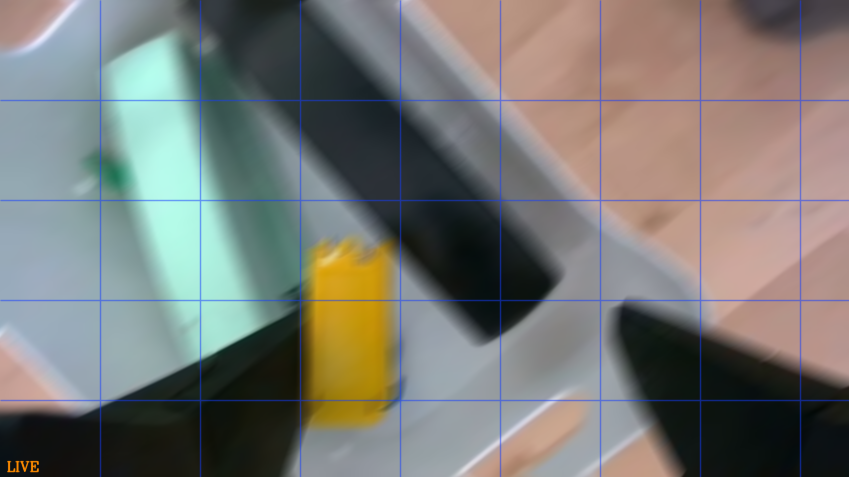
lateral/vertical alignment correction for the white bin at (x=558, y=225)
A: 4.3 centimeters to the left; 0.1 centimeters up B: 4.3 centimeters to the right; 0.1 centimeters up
B: 4.3 centimeters to the right; 0.1 centimeters up

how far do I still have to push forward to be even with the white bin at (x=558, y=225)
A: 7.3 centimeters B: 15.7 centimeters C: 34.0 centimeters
A: 7.3 centimeters

